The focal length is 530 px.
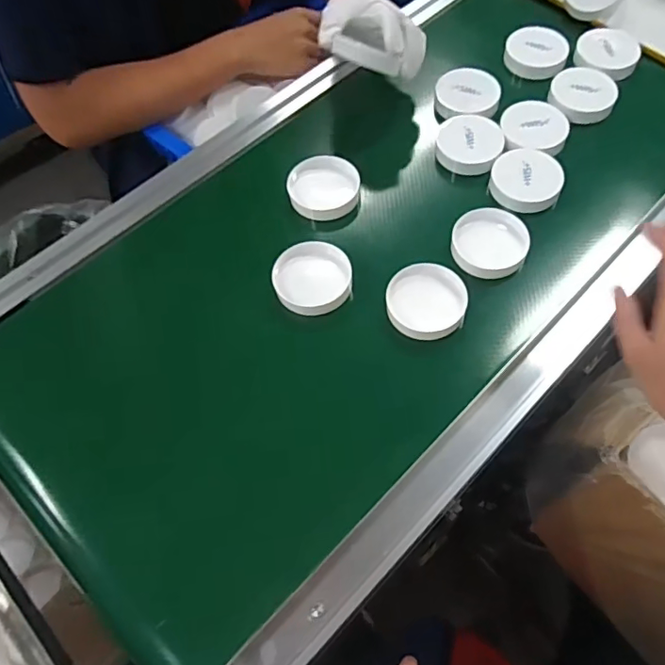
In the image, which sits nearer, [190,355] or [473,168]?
[473,168]

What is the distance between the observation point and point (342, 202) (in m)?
0.602

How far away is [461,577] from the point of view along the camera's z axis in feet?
3.476

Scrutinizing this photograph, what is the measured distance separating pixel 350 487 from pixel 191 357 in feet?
0.873

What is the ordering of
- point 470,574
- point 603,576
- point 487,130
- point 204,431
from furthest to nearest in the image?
point 470,574, point 204,431, point 487,130, point 603,576

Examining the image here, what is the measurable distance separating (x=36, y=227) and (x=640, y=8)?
1.204m

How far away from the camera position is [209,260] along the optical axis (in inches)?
27.82

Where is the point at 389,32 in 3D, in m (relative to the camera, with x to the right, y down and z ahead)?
(0.063, -0.315, 0.581)

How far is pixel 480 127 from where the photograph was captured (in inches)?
24.12

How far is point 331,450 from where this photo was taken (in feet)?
2.324

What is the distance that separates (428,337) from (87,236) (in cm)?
39.0

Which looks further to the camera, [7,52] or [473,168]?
[7,52]

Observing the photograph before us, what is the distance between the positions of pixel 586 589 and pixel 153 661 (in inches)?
18.08

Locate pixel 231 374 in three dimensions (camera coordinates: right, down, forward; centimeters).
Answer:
(-12.9, 5.7, 70.7)

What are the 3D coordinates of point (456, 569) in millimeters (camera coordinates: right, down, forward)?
(261, 500, 1070)

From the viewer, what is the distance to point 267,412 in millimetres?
711

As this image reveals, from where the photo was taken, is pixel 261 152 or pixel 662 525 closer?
pixel 662 525

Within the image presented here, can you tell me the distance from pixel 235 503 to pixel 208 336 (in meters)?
0.214

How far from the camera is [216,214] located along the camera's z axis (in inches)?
27.77

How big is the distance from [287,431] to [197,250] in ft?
0.853

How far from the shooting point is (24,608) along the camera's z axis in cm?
43.4

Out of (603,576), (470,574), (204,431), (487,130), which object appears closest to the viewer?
(603,576)

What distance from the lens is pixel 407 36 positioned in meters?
0.596
